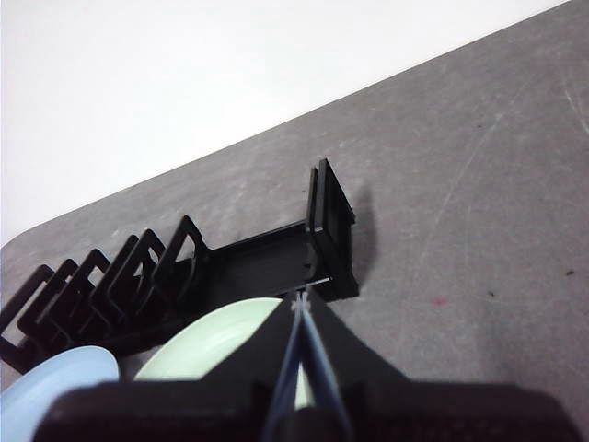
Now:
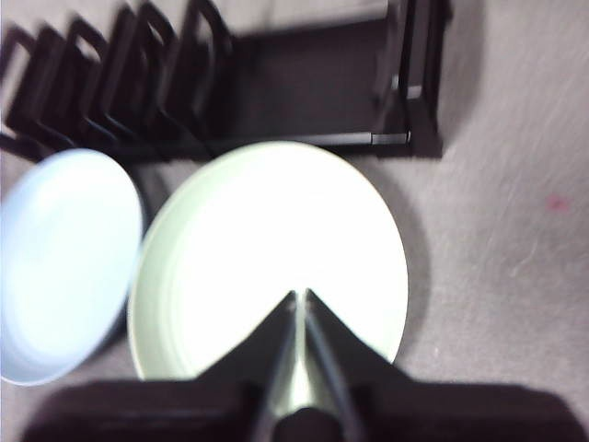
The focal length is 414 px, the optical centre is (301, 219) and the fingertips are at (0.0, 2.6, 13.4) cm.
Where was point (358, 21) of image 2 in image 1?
[293, 225]
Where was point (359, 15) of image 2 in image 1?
[293, 223]
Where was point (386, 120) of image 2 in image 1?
[315, 271]
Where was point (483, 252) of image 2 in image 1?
[397, 346]
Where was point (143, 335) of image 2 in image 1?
out of view
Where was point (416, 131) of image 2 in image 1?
[335, 275]
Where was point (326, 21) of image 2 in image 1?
[273, 230]
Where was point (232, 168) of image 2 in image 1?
[206, 321]
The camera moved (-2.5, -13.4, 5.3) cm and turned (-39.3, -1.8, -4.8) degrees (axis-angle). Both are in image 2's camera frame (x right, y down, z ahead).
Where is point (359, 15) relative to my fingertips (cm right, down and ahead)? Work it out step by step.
In image 1: (293, 223)
Lens distortion: small
With the camera's turn undone = (293, 223) rotated by (39.3, 1.8, 4.8) degrees = (320, -113)
Disparity in y = -113 - 15 = -128 px
Pixels from centre = -113 - 219 = -332 px
Depth = (focal length * move down - pixels from centre * move ahead) / disparity = (414 * (-13.4) - (-332) * 5.3) / (-128) = (-5547.6 - (-1759.6)) / (-128) = -3788 / (-128) = 29.6 cm
Right of the camera = (x - centre x) * depth / focal length = (359 - 301) * 29.6 / 414 = 4.1 cm
Down from the camera = (y - centre y) * depth / focal length = (15 - 219) * 29.6 / 414 = -14.6 cm
From the fingertips = (right, down, depth) - fingertips = (4.1, -14.6, 29.6) - (0.0, 2.6, 13.4) = (4.1, -17.2, 16.2) cm
Is that point where the fingertips would close? no
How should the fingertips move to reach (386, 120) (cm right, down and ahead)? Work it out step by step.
In image 1: (315, 271)
Lens distortion: small
With the camera's turn undone = (315, 271) rotated by (39.3, 1.8, 4.8) degrees = (341, -39)
Disparity in y = -39 - 120 = -159 px
Pixels from centre = -39 - 219 = -258 px
Depth = (focal length * move down - pixels from centre * move ahead) / disparity = (414 * (-13.4) - (-258) * 5.3) / (-159) = (-5547.6 - (-1367.4)) / (-159) = -4180.2 / (-159) = 26.3 cm
Right of the camera = (x - centre x) * depth / focal length = (386 - 301) * 26.3 / 414 = 5.4 cm
Down from the camera = (y - centre y) * depth / focal length = (120 - 219) * 26.3 / 414 = -6.3 cm
From the fingertips = (right, down, depth) - fingertips = (5.4, -6.3, 26.3) - (0.0, 2.6, 13.4) = (5.4, -8.9, 12.9) cm
Is that point where the fingertips would close? no
